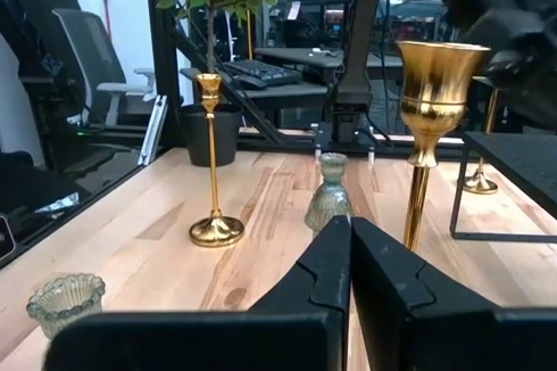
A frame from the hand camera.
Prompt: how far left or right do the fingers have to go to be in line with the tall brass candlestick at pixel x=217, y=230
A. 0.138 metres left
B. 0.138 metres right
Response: A

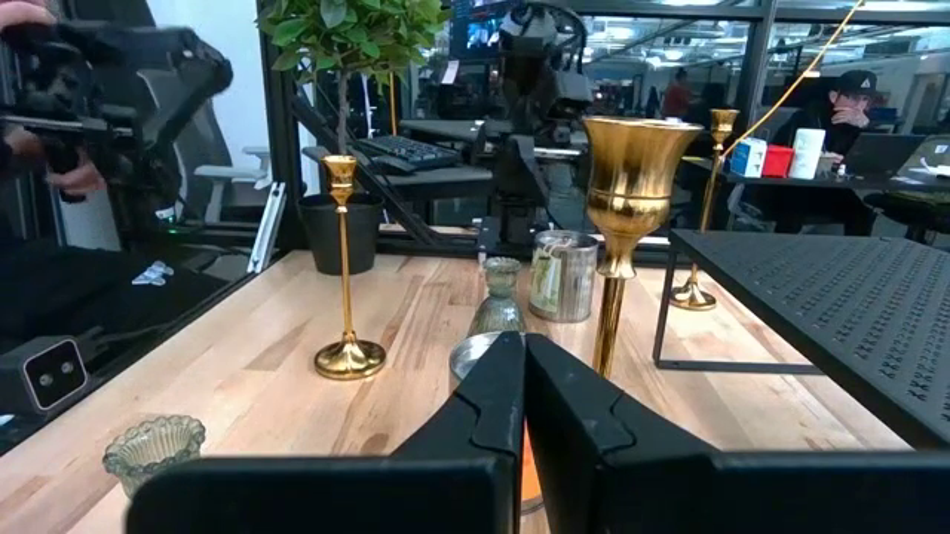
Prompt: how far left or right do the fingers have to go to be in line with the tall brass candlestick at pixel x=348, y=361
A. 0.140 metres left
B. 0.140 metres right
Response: A

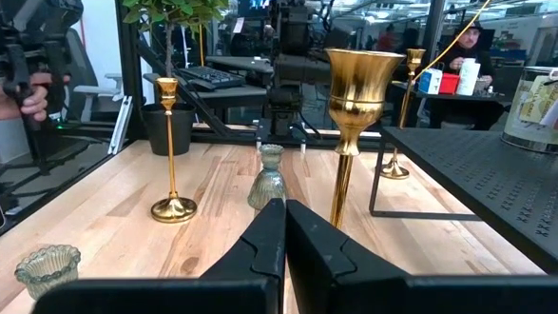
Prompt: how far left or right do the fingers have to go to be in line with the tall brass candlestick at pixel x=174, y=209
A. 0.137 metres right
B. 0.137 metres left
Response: B

